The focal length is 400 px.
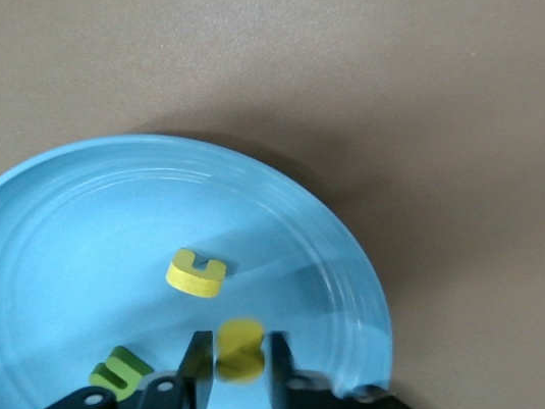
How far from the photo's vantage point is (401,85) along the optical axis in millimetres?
161

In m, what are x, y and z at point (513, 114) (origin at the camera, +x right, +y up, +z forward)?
(0.100, 0.037, 0.164)

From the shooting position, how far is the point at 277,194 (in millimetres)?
158

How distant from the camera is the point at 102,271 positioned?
0.178m

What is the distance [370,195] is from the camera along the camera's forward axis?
0.174 m

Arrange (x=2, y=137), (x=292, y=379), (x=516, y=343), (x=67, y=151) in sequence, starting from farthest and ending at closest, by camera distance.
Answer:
(x=516, y=343) → (x=2, y=137) → (x=67, y=151) → (x=292, y=379)

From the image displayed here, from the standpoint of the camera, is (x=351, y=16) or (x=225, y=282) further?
(x=225, y=282)

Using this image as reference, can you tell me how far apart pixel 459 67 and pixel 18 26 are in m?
0.176

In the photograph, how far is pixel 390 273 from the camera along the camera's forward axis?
18.5 centimetres

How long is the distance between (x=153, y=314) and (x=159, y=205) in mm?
55

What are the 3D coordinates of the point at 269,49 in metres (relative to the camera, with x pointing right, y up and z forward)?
(-0.001, 0.061, 0.156)

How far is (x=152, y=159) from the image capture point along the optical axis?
15.5 cm

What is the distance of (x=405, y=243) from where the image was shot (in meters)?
0.181

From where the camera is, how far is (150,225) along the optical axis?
17.1cm

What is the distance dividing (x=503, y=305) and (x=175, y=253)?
15.7 centimetres

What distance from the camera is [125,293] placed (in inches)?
7.14

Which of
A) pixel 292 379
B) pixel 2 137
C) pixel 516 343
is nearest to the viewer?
pixel 292 379

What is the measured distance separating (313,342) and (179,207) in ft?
0.294

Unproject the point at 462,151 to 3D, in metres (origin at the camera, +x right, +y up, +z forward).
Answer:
(0.081, 0.023, 0.169)

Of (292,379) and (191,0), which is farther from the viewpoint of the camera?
(191,0)

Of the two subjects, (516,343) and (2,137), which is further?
(516,343)

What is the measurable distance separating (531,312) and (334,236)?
113 millimetres
